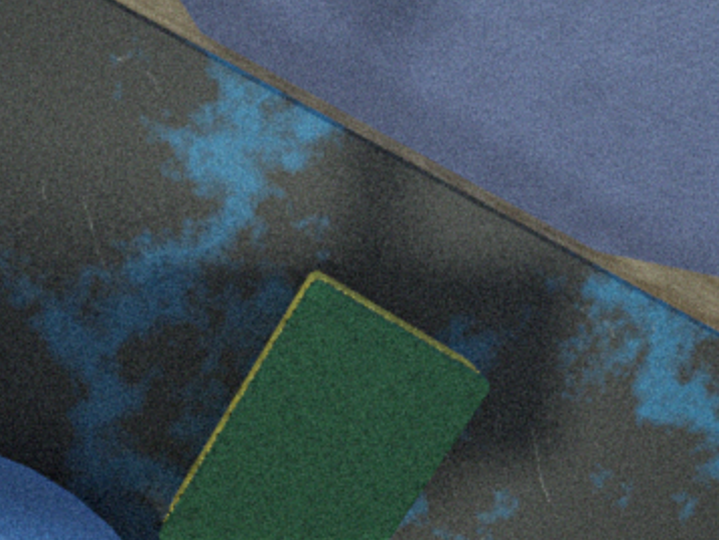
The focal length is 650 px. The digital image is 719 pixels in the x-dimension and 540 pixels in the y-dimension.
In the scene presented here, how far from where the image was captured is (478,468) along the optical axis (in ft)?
0.740

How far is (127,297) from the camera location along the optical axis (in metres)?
0.208

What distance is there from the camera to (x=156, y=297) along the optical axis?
0.208 m

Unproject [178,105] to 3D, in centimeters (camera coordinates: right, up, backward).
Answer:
(-5.7, 5.1, -20.2)

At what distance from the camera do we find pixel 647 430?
0.229 metres

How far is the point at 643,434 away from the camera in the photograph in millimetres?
229

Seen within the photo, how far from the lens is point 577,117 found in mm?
536

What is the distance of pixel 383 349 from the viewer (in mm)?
191

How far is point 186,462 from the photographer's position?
216 mm
